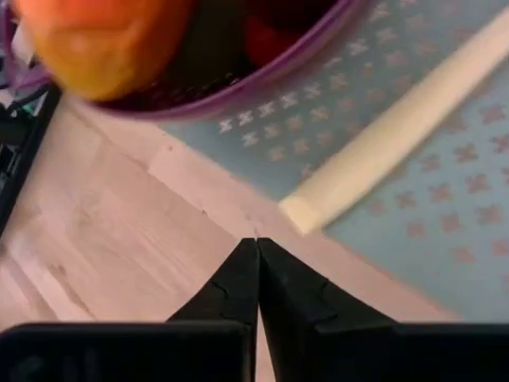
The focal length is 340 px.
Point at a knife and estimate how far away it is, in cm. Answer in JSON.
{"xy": [410, 117], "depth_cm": 13.0}
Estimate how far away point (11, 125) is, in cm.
47.4
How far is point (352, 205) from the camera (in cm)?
14.1
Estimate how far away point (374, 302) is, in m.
0.271
